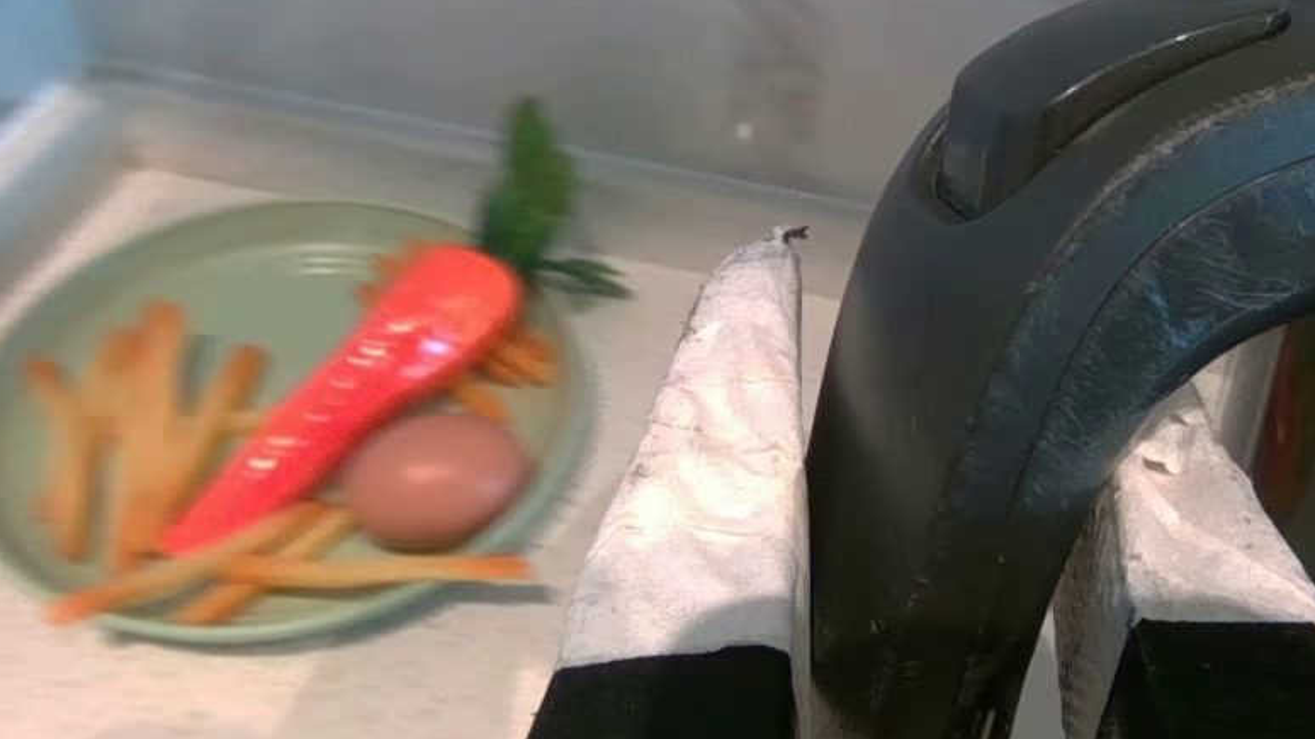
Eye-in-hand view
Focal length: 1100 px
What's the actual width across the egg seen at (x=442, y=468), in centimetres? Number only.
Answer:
5.4
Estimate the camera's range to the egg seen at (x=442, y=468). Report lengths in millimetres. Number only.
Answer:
361
